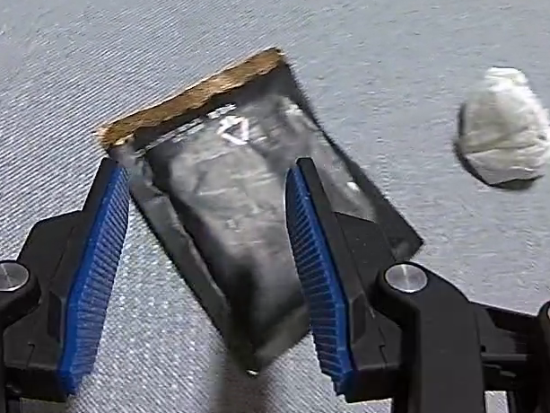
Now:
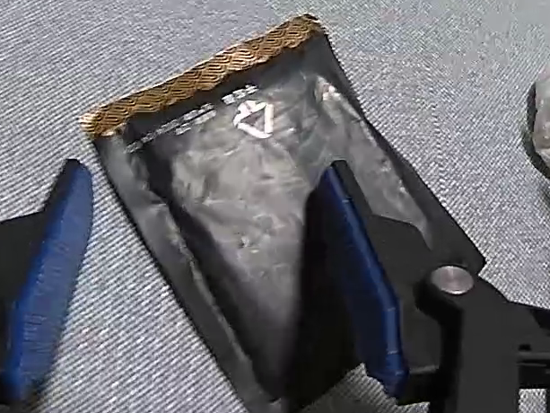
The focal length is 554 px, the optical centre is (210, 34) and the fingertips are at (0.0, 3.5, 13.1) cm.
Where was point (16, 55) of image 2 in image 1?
[39, 83]
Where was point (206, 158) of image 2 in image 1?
[197, 160]
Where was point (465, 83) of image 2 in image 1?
[402, 103]
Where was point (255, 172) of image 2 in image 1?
[236, 170]
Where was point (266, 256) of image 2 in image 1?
[246, 234]
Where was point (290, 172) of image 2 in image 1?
[263, 170]
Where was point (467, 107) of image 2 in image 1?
[404, 121]
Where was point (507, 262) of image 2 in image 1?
[442, 244]
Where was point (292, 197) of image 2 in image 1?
[266, 188]
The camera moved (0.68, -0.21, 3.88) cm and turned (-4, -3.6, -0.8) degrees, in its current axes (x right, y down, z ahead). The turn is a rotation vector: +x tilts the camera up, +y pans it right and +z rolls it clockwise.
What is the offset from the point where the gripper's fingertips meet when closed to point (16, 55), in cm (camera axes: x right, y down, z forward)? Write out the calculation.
In image 1: (39, 83)
Lens distortion: small
Corrected for the turn = (39, 83) rotated by (4, 3.6, 0.8) degrees = (77, 42)
Disparity in x = 77 - 16 = 61 px
Pixels from centre = 77 - 210 = -133 px
Depth = (focal length × move right - pixels from centre × move ahead) / disparity = (554 × 0.68 - (-133) × 3.88) / 61 = (376.72 - (-516.04)) / 61 = 892.76 / 61 = 14.6 cm
Right of the camera ≈ -5.3 cm
Down from the camera ≈ 0.6 cm
From the fingertips = (right, down, depth) - fingertips = (-5.3, 0.6, 14.6) - (0.0, 3.5, 13.1) = (-5.3, -2.9, 1.5) cm
Between the fingers? no
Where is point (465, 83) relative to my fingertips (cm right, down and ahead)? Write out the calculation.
In image 1: (402, 103)
Lens distortion: too large to triangulate
Depth ≈ 15.9 cm
Right of the camera ≈ 7.9 cm
Down from the camera ≈ 1.5 cm
From the fingertips = (right, down, depth) - fingertips = (7.9, 1.5, 15.9) - (0.0, 3.5, 13.1) = (7.9, -2.0, 2.8) cm
Between the fingers? no
